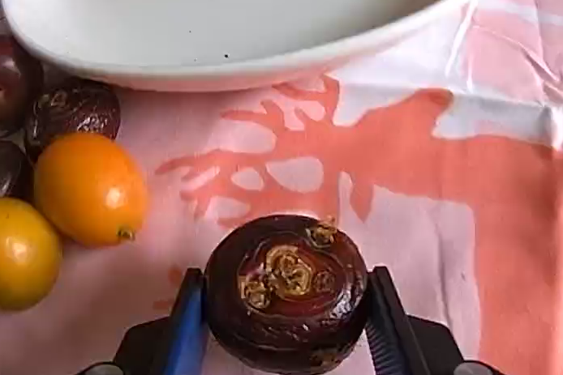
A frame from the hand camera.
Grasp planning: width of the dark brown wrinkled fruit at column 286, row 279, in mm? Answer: 36 mm
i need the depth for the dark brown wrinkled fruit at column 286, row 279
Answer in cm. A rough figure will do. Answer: 11 cm
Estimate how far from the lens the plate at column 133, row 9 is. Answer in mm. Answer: 223 mm
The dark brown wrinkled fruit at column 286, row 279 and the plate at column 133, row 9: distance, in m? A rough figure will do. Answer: 0.17 m
